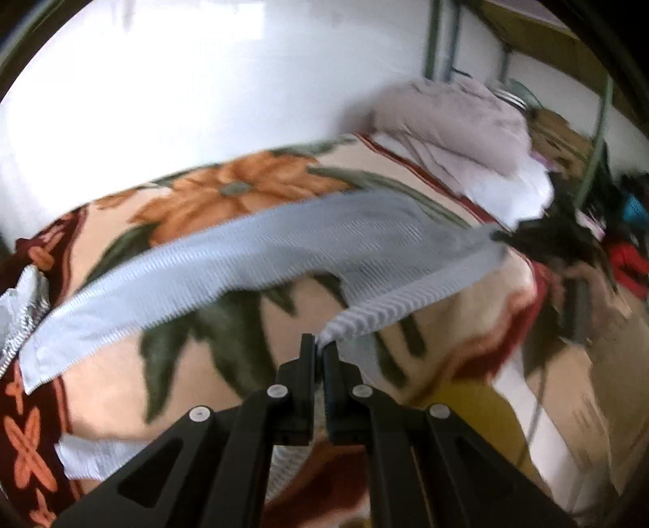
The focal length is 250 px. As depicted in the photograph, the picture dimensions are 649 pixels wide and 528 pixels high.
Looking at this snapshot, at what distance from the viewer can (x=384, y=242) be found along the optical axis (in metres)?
0.394

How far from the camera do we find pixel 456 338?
0.316 m

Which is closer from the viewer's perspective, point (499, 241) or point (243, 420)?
point (243, 420)

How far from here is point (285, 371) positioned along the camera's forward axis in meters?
0.099

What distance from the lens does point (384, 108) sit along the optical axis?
2.224 feet

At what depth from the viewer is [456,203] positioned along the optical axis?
22.61 inches

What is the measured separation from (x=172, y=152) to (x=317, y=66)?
58.1cm

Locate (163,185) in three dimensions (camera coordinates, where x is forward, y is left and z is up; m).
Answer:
(0.566, 0.419, 0.256)

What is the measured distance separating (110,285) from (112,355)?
11.8 centimetres

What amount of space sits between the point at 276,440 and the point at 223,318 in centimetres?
25.3

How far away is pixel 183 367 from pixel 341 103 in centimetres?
100.7

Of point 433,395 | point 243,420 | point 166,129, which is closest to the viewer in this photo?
point 243,420

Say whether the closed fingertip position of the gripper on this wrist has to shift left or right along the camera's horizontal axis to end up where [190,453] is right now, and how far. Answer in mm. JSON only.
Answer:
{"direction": "left", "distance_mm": 35}

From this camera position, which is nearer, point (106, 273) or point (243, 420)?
point (243, 420)

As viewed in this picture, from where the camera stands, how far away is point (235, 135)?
70.7 centimetres

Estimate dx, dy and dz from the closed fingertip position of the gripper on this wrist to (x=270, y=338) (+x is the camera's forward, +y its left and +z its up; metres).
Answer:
(0.163, 0.053, -0.041)

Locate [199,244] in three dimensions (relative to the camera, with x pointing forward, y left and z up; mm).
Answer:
(360, 181, 52)

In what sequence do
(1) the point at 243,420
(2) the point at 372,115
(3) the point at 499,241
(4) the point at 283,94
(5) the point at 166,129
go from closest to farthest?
(1) the point at 243,420
(3) the point at 499,241
(5) the point at 166,129
(4) the point at 283,94
(2) the point at 372,115

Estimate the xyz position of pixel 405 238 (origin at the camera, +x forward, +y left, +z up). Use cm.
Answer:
(40.0, -15.5, 6.6)

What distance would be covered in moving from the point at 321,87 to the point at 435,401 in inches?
38.57

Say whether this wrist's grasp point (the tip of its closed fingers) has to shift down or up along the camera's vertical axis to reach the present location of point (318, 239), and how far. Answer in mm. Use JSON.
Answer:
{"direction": "up", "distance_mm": 94}

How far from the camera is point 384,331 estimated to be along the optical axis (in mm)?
316

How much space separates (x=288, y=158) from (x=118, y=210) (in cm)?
48.6

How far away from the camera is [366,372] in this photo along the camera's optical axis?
0.282 m

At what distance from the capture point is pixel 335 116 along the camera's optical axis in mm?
845

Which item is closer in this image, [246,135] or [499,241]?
[499,241]

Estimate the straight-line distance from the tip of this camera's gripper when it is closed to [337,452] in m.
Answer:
0.173
